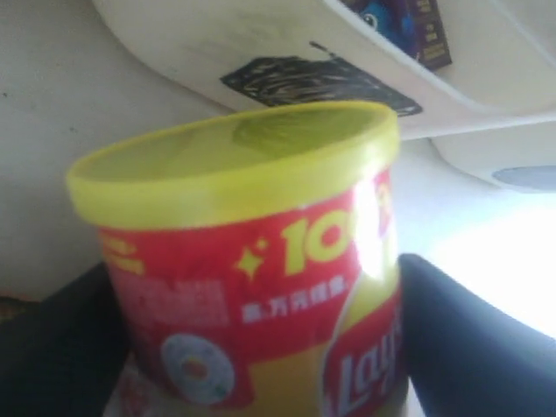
[request] Camera-to-spot at pixel <409, 78> range in centimetres?
[reply] Roughly 11.2cm from the viewpoint.
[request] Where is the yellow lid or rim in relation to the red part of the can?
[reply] On top of the red part
[request] What's the distance from my viewpoint to the point near <489, 252> in centimetres?
[reply] I'd estimate 29.8cm.
[request] distance camera the spot at pixel <285, 372>
I need it in centimetres.
[reply] Around 7.8cm.
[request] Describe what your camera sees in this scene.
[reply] A red Lay's can with a yellow rim is close to the camera, between two blurry dark shapes at the left and right edges. Behind it are pale, curved surfaces, one with a black scribbled patch and a dark, colorful item near the top. Bright light washes out the right side.
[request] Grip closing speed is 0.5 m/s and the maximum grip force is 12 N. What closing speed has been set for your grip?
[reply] The grip closing speed is set to 0.5 m/s.
[request] The spot at pixel <236, 290> or the spot at pixel <169, 60>: which one is farther away from the camera?
[reply] It's the spot at pixel <169, 60>.
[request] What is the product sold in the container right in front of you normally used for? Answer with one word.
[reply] Eating
